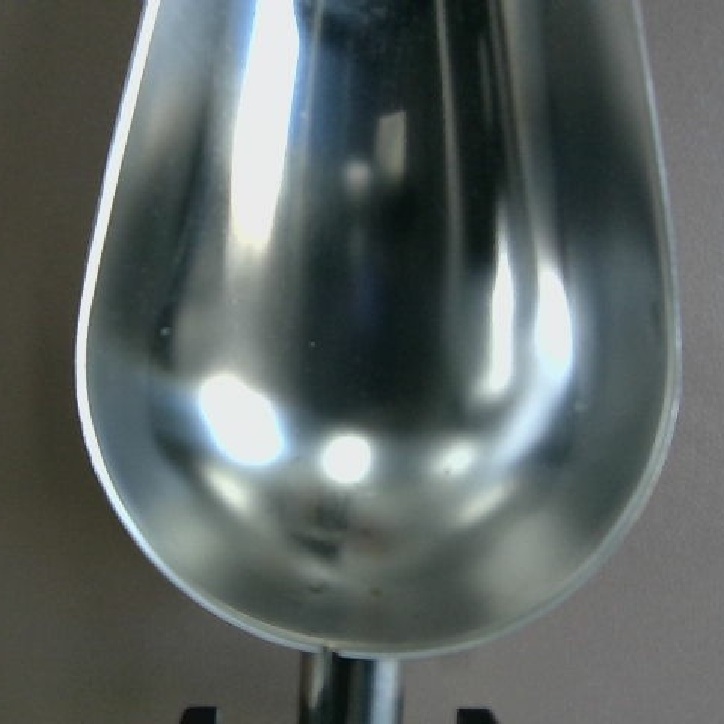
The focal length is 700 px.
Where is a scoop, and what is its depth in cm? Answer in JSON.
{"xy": [380, 332], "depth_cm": 13.7}
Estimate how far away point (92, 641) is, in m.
0.172
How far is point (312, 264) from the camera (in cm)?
13.7
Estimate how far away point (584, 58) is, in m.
0.119
